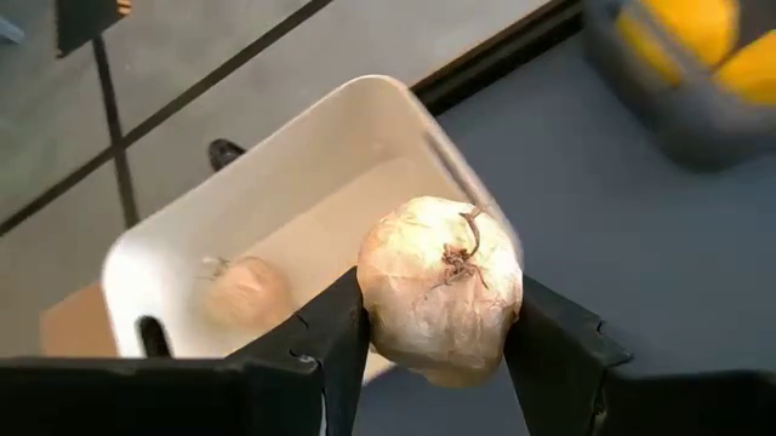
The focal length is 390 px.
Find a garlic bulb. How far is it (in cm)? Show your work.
Position in the image: (249, 303)
Edges: (223, 325), (276, 272)
Apparent span = √((276 - 223)² + (325 - 272)²) = 75 px
Physical span ≈ 4.4 cm
Depth = focal length × physical span / apparent span = 390 × 4.4 / 75 = 22.9 cm
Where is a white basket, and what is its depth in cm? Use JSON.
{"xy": [361, 155], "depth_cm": 24.8}
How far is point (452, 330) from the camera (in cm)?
8.7
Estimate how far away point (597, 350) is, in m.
0.063
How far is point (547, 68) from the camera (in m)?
0.266
